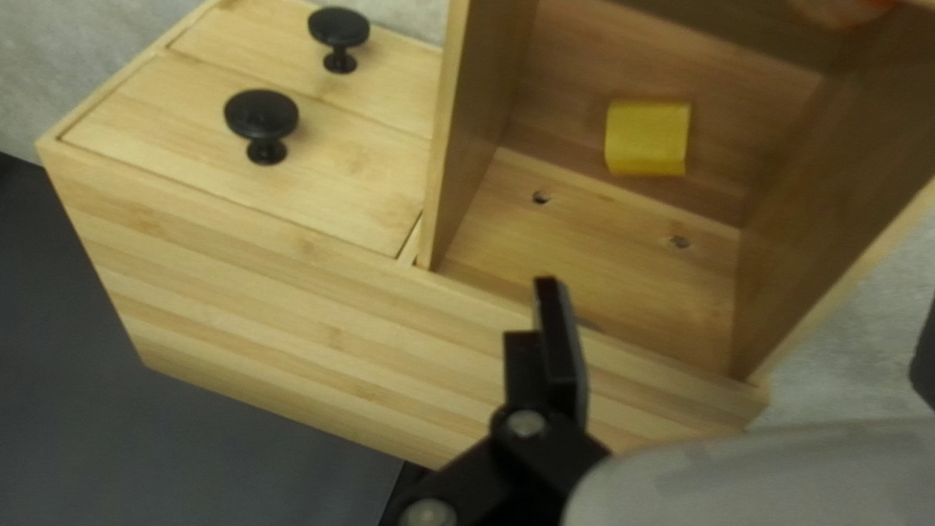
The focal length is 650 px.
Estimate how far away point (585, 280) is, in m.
0.305
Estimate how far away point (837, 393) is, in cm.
51.1
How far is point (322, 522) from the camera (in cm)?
51.1
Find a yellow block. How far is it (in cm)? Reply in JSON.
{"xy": [646, 122], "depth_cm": 33.2}
